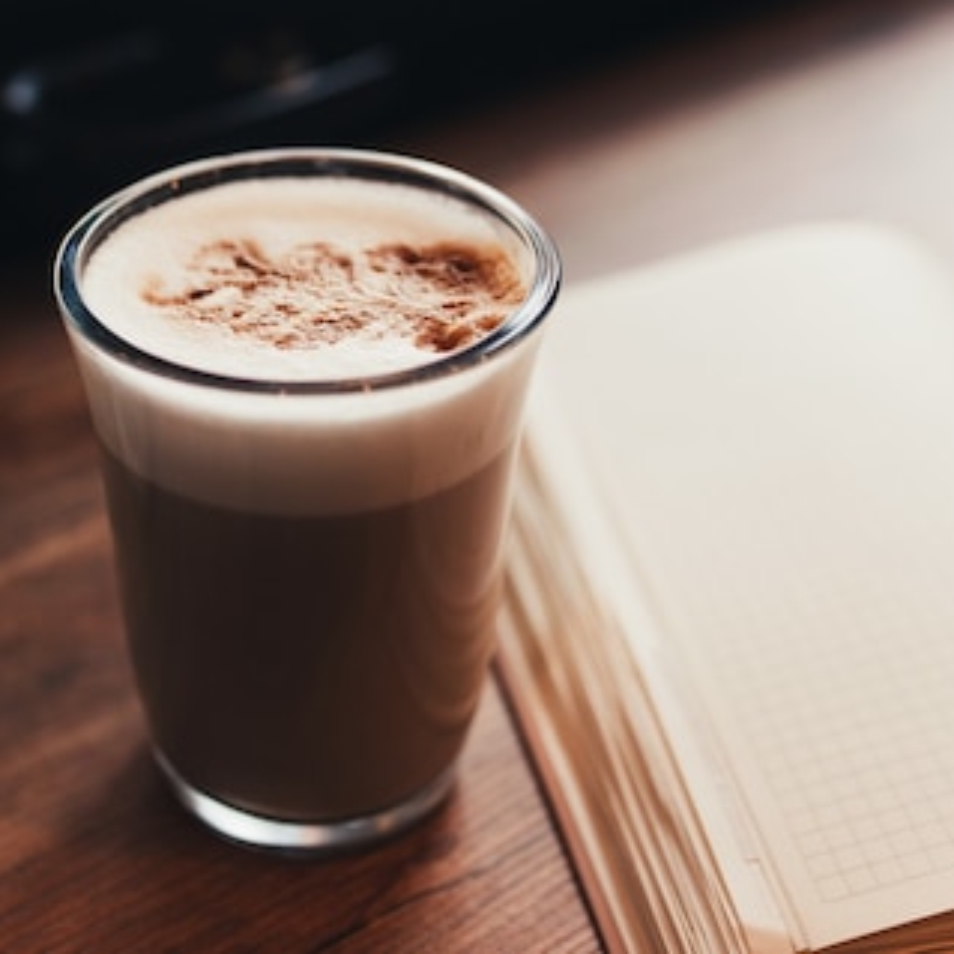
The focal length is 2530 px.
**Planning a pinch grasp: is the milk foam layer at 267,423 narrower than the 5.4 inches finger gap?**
Yes.

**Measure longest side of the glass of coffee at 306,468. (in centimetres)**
12.4 centimetres.

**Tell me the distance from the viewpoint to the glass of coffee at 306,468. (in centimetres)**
42.4 centimetres.

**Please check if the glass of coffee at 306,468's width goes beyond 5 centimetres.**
Yes.

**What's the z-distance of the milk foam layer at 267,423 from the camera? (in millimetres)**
419 millimetres.

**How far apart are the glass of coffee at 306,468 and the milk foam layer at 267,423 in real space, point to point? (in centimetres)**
1.1 centimetres.

